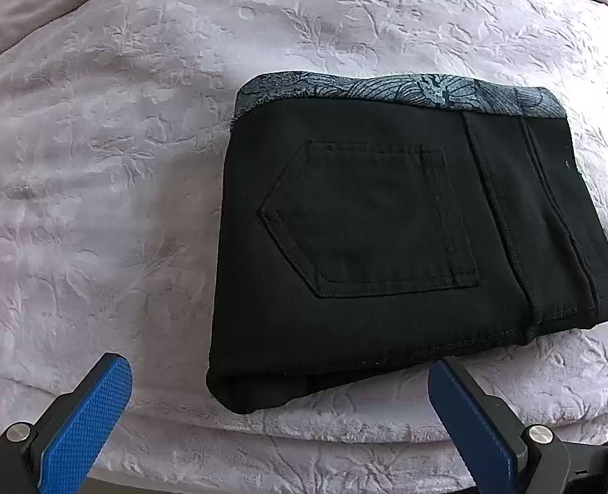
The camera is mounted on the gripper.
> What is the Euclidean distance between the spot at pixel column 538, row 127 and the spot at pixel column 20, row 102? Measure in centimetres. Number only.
55.3
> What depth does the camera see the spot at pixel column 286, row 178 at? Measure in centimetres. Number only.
19.8
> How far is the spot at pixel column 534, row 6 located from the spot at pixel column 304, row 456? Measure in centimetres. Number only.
56.4
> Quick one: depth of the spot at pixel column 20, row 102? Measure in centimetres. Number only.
31.9
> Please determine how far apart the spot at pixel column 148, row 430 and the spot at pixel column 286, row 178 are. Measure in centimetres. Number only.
19.5
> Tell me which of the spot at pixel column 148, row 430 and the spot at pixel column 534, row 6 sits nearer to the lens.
spot at pixel column 148, row 430
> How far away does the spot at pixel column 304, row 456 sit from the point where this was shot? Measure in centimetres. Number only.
19.9
